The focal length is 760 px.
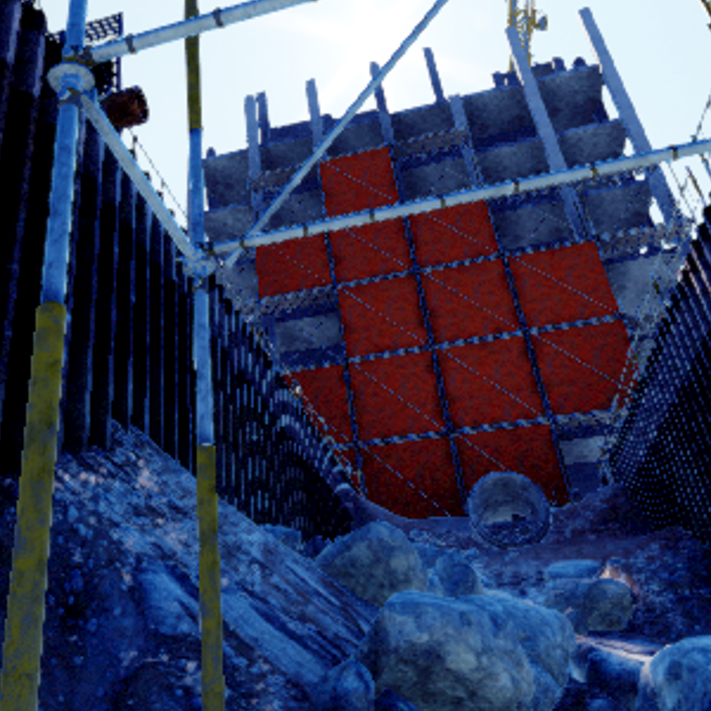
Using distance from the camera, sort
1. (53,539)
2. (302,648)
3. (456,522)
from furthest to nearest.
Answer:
(456,522) > (302,648) > (53,539)

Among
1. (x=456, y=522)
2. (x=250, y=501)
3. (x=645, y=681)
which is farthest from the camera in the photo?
(x=456, y=522)

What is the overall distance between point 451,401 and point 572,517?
11.0 meters

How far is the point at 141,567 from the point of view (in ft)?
18.0

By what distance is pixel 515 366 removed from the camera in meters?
35.3

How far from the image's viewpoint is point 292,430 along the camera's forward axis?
1742 centimetres

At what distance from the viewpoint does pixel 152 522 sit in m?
6.48

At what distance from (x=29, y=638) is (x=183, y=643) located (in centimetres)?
331

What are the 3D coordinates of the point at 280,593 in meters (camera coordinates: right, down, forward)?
(-0.71, 2.00, 6.85)

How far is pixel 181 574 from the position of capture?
19.0 feet

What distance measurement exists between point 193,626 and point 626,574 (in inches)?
522

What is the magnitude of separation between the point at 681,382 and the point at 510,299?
793 inches

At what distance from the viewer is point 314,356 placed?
43.6m

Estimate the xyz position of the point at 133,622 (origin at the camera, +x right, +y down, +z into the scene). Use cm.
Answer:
(-147, 171, 501)

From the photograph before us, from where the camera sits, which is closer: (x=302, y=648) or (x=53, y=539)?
(x=53, y=539)

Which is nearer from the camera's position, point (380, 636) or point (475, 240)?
point (380, 636)

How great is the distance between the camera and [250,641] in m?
5.45

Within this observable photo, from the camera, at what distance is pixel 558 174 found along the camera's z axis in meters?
3.86

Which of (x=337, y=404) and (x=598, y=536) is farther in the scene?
(x=337, y=404)

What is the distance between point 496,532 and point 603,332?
13.5 m

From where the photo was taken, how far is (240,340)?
1393cm

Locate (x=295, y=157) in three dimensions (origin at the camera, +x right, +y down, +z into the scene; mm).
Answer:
(-3914, -12476, 46464)

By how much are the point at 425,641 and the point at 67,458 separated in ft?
11.0
